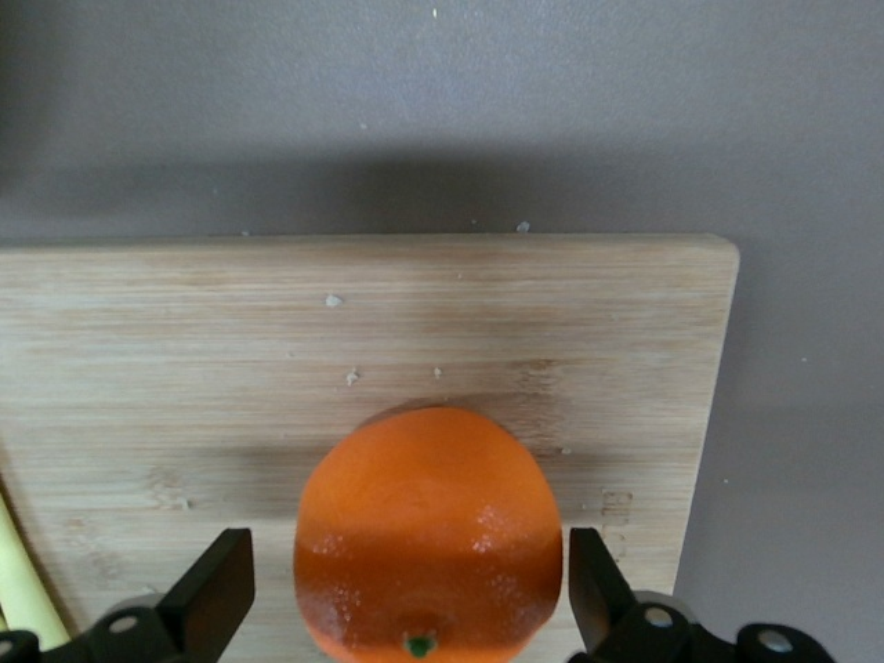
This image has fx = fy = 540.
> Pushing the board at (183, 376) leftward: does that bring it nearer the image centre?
no
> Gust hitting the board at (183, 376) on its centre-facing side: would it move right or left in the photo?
left
